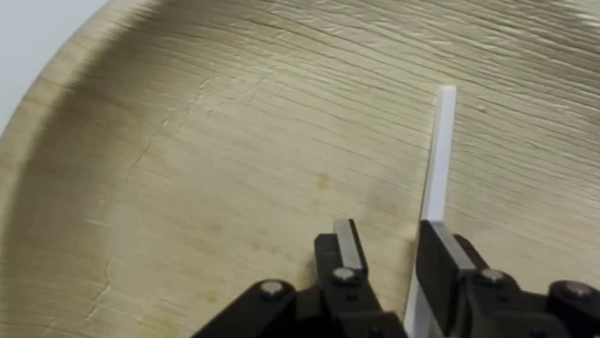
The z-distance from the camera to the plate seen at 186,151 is 7.0 in.
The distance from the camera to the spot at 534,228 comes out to 7.4 in.
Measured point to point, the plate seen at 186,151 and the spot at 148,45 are 1.4 in apart.
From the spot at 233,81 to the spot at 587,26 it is 4.4 in.
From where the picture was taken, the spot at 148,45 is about 6.4 in away.
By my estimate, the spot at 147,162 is 7.0 in from the camera.
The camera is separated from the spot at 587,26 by 6.4 in.
